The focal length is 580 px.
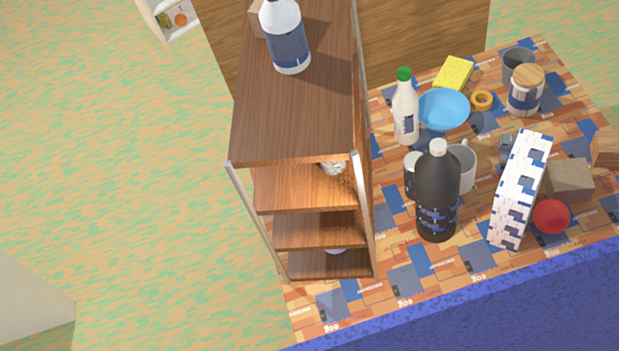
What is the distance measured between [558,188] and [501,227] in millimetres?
169

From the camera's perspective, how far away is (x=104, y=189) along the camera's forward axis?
252.6 cm

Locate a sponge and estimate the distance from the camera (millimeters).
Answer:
(454, 74), 1463 millimeters

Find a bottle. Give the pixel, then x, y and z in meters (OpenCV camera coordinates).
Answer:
(405, 109), at (0.216, -0.149, 1.298)

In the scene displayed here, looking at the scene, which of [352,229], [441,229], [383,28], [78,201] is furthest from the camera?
[78,201]

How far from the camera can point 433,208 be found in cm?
113.5

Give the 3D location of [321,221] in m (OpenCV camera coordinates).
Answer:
(0.024, 0.092, 1.145)

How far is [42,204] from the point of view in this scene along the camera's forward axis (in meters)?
2.54

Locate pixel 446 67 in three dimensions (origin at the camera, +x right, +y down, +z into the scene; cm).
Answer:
(35.1, -27.6, 147.9)

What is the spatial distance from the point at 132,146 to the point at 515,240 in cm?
192.3

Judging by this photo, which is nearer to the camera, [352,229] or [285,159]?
[285,159]

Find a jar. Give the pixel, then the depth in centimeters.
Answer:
(525, 89), 131.7 centimeters

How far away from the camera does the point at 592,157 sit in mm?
1304

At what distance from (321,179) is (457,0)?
1016 mm

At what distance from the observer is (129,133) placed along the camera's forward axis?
8.784 feet

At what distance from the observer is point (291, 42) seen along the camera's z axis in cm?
90.0

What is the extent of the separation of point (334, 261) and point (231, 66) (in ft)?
2.46

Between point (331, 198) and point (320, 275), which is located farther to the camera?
point (320, 275)

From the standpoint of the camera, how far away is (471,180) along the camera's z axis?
4.217 feet

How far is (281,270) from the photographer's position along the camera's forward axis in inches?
47.31
